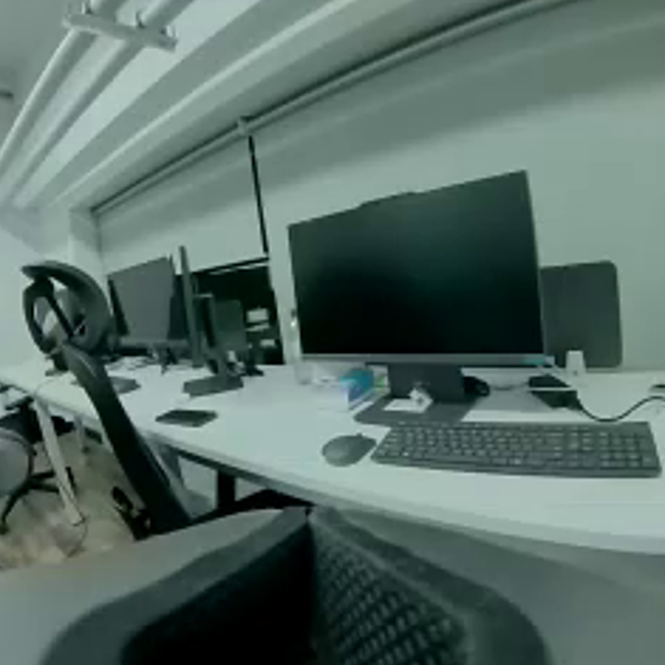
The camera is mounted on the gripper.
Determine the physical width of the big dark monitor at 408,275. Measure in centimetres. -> Looks like 31.8 cm.
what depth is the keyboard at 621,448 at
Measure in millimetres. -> I'd estimate 504 mm.
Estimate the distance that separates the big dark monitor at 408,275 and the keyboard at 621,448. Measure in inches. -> Around 18.3 in, point to point.
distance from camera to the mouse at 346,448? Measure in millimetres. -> The depth is 698 mm.
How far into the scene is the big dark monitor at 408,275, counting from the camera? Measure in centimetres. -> About 80.1 cm from the camera.
